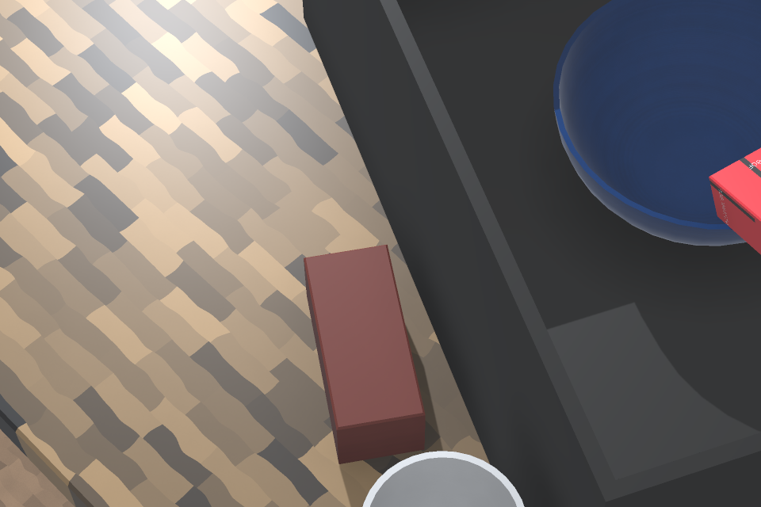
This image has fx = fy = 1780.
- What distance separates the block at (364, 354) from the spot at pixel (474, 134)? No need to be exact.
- The distance of the block at (364, 354) from the spot at pixel (474, 134) is about 0.17 m.
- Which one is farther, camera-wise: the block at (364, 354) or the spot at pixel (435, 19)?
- Of the block at (364, 354) and the spot at pixel (435, 19), the one sitting further away is the spot at pixel (435, 19).
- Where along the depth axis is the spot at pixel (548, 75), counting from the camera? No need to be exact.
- The distance between the camera and the spot at pixel (548, 75) comes out to 0.99 m.
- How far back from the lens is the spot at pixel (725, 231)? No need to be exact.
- The scene depth at the spot at pixel (725, 231) is 0.87 m.
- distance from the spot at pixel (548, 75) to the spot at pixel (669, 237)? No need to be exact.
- The Euclidean distance from the spot at pixel (548, 75) to the spot at pixel (669, 237) measures 0.15 m.
